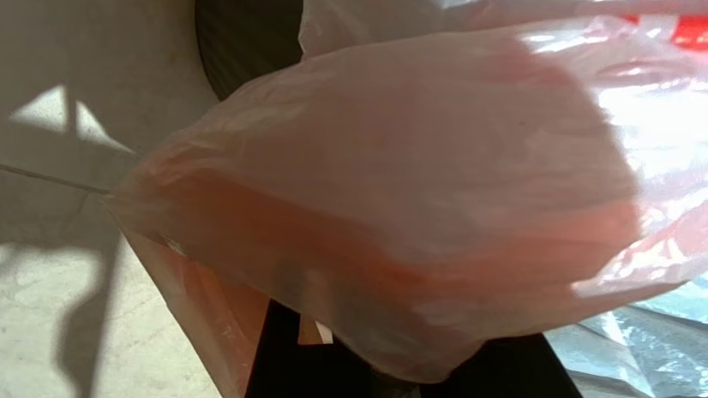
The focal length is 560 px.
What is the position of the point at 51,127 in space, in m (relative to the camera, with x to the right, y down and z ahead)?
(-0.178, -0.042, 0.318)

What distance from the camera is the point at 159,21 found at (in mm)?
322

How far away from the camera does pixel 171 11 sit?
323 millimetres

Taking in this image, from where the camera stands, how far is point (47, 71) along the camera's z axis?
307 mm

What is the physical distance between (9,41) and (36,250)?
12.9cm

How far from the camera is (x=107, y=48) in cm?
31.6

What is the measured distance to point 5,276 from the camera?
341 mm

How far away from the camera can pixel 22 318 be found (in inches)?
14.03

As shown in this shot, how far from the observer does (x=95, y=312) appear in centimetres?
37.7

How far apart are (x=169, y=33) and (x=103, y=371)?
24.8 cm

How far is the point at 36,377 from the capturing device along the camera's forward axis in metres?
0.378

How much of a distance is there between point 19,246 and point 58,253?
0.023 m

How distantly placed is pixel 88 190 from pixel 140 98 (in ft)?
0.220

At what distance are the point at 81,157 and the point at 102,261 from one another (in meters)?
0.074

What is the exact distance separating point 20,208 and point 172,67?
12.6 centimetres

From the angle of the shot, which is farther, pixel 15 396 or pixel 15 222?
pixel 15 396

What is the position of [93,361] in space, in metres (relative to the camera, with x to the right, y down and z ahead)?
(-0.188, 0.118, 0.392)

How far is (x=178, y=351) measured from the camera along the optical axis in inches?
16.55

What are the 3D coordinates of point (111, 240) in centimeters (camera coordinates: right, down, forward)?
(-16.0, 2.7, 36.1)
